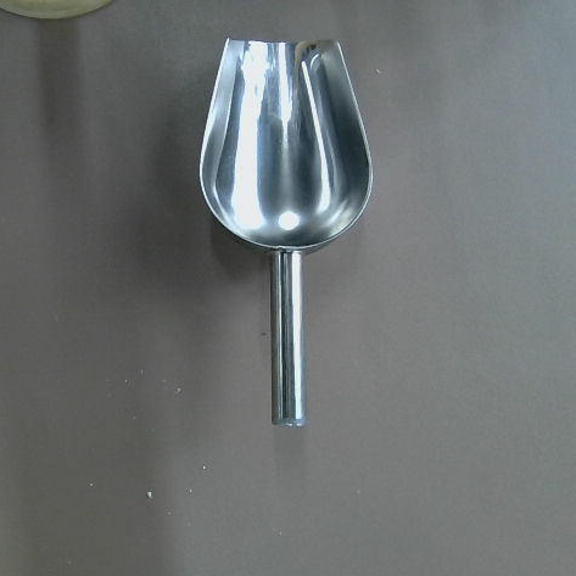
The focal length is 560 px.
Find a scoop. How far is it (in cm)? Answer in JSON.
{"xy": [289, 157], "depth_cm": 33.6}
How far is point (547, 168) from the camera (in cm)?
35.8
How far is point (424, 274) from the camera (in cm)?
35.4
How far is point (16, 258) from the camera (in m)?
0.358
